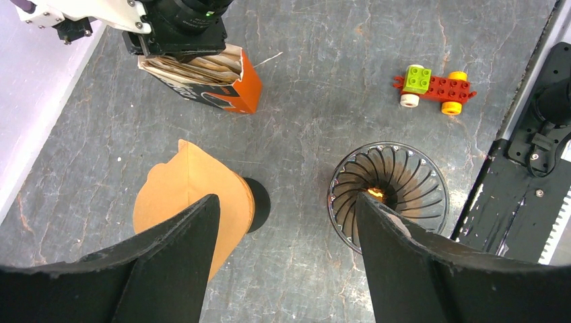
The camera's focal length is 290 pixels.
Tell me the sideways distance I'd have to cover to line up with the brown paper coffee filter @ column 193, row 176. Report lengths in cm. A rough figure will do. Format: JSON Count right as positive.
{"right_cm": -9}
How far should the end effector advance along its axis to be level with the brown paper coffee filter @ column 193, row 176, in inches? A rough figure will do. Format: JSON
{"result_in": 4}
